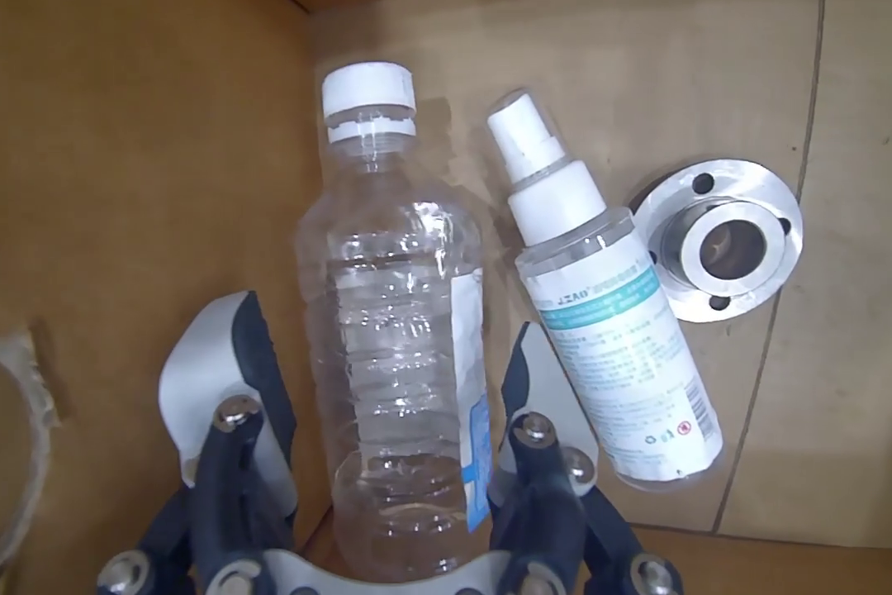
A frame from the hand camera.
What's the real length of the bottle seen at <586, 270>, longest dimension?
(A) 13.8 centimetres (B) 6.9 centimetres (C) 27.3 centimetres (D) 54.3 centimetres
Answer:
A
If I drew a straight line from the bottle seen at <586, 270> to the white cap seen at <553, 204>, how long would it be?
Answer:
2.3 centimetres
